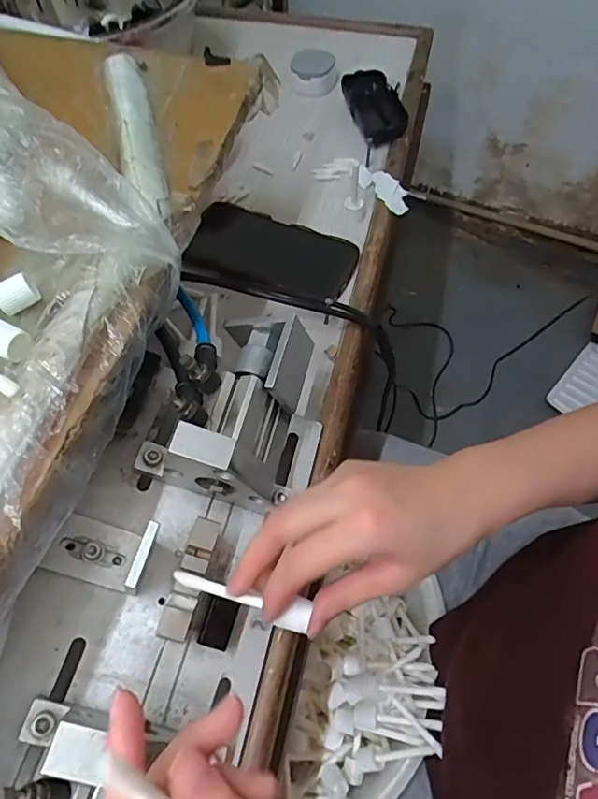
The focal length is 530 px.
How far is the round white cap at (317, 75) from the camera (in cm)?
64.7
